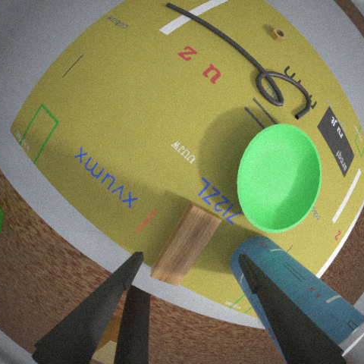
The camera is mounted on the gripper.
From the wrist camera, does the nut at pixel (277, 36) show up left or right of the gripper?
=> Right, as far as I can tell.
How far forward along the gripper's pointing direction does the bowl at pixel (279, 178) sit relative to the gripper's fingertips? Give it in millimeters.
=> The bowl at pixel (279, 178) is 45 mm ahead.
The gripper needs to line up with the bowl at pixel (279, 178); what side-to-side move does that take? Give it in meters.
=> It comes to 0.083 m to the right.
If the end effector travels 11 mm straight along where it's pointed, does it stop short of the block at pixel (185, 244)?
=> yes
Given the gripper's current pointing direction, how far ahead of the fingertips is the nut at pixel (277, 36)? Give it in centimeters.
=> Roughly 3.6 cm.
